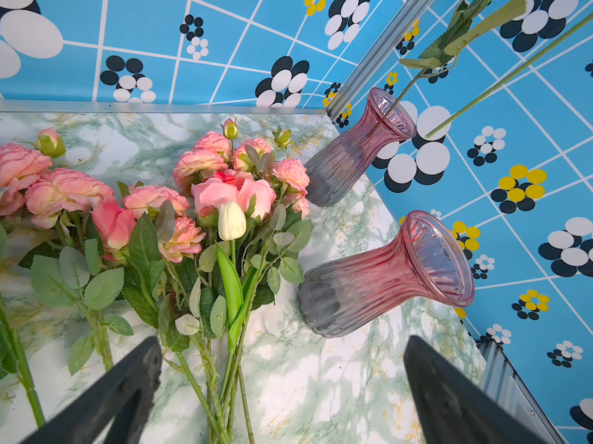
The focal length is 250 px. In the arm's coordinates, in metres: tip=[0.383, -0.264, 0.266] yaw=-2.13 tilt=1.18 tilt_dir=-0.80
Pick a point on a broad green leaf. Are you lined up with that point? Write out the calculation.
Broad green leaf: pixel (101, 292)
Spot straight below the gripper: (163, 388)
Error right in the picture ≈ -0.085 m
Error up in the picture ≈ 0.071 m
Picture right, in the arm's axes = (cos(yaw), sin(yaw)) = (cos(-2.13), sin(-2.13)) = (-0.531, -0.848)
Picture up, in the arm's axes = (-sin(yaw), cos(yaw)) = (0.848, -0.531)
Move = error right * picture right + error up * picture up = -0.085 * (-0.531, -0.848) + 0.071 * (0.848, -0.531) = (0.105, 0.034) m
Target = tip + move = (0.383, -0.264) + (0.105, 0.034) = (0.488, -0.230) m
Distance to move = sqrt(0.105^2 + 0.034^2) = 0.110 m
Lined up (within 0.02 m)? 0.110 >= 0.02, so no
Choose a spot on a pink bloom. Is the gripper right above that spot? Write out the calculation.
Pink bloom: pixel (188, 235)
Spot straight below the gripper: (163, 388)
Error right in the picture ≈ -0.019 m, ignoring height (the point only appears right of the landing spot because of the viewpoint)
Error up in the picture ≈ 0.144 m
Picture right, in the arm's axes = (cos(yaw), sin(yaw)) = (cos(-2.13), sin(-2.13)) = (-0.531, -0.848)
Picture up, in the arm's axes = (-sin(yaw), cos(yaw)) = (0.848, -0.531)
Move = error right * picture right + error up * picture up = -0.019 * (-0.531, -0.848) + 0.144 * (0.848, -0.531) = (0.132, -0.060) m
Target = tip + move = (0.383, -0.264) + (0.132, -0.060) = (0.515, -0.324) m
Distance to move = sqrt(0.132^2 + (-0.060)^2) = 0.145 m
Lined up (within 0.02 m)? 0.145 >= 0.02, so no
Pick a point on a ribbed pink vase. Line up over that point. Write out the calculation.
Ribbed pink vase: pixel (351, 289)
Spot straight below the gripper: (163, 388)
Error right in the picture ≈ 0.177 m
Error up in the picture ≈ 0.096 m
Picture right, in the arm's axes = (cos(yaw), sin(yaw)) = (cos(-2.13), sin(-2.13)) = (-0.531, -0.848)
Picture up, in the arm's axes = (-sin(yaw), cos(yaw)) = (0.848, -0.531)
Move = error right * picture right + error up * picture up = 0.177 * (-0.531, -0.848) + 0.096 * (0.848, -0.531) = (-0.013, -0.201) m
Target = tip + move = (0.383, -0.264) + (-0.013, -0.201) = (0.370, -0.465) m
Distance to move = sqrt((-0.013)^2 + (-0.201)^2) = 0.201 m
Already lined up (within 0.02 m)? 0.201 >= 0.02, so no
